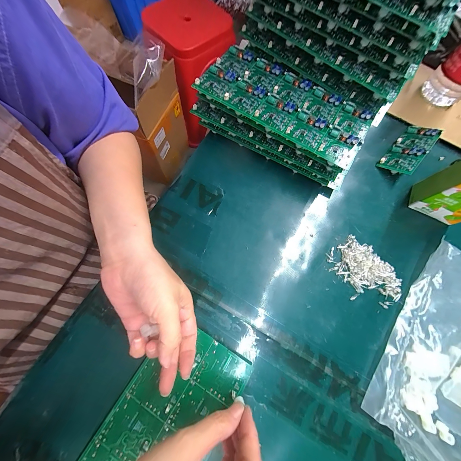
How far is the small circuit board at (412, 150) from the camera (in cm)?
30.6
